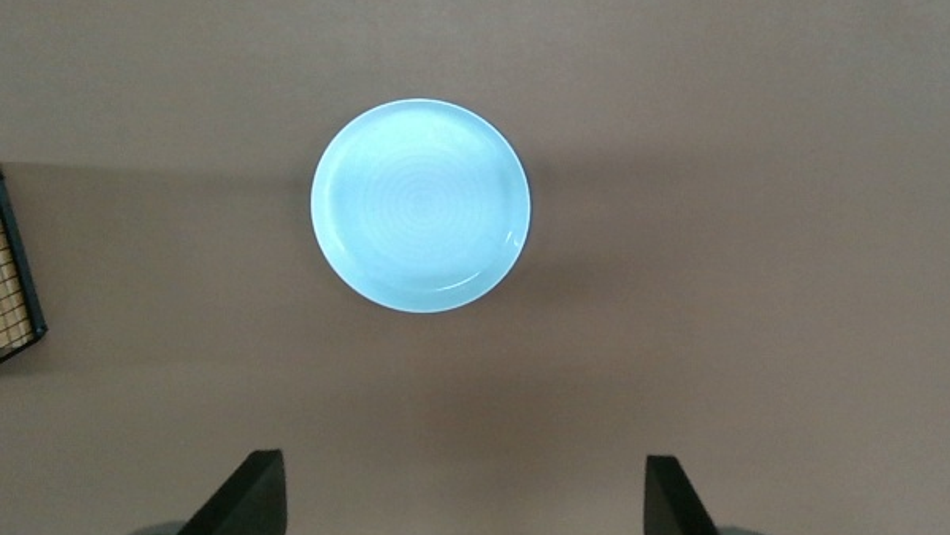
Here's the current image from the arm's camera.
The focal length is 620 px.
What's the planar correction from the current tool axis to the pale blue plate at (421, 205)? left by 0.065 m, up by 0.052 m
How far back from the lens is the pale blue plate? 0.540 m
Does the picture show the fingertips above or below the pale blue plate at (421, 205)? below
